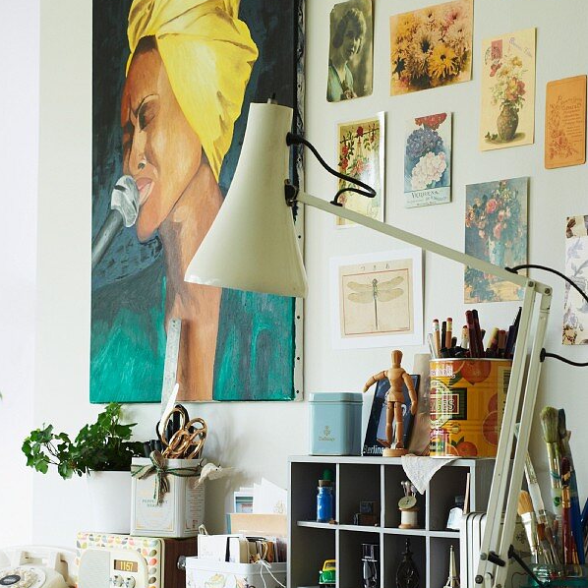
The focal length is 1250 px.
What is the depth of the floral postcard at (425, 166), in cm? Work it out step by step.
Opposite edges: (427, 115), (427, 207)
Physical size ≈ 14.1 cm
Size in the image = 207 − 115 = 92 px
Distance = focal length × physical size / size in the image = 1250 × 14.1 / 92 = 191.6 cm
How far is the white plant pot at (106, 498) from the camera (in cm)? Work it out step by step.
Opposite edges: (109, 471), (109, 533)
Physical size ≈ 11.5 cm
Size in the image = 533 − 471 = 62 px
Distance = focal length × physical size / size in the image = 1250 × 11.5 / 62 = 231.9 cm
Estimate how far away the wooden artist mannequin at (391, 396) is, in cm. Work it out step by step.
Opposite edges: (394, 350), (391, 456)
Physical size ≈ 15.6 cm
Size in the image = √((394 − 391)² + (456 − 350)²) = 106 px
Distance = focal length × physical size / size in the image = 1250 × 15.6 / 106 = 184.0 cm
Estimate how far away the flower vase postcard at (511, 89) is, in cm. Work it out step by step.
Opposite edges: (509, 33), (506, 147)
Physical size ≈ 16.4 cm
Size in the image = √((509 − 506)² + (147 − 33)²) = 114 px
Distance = focal length × physical size / size in the image = 1250 × 16.4 / 114 = 179.8 cm
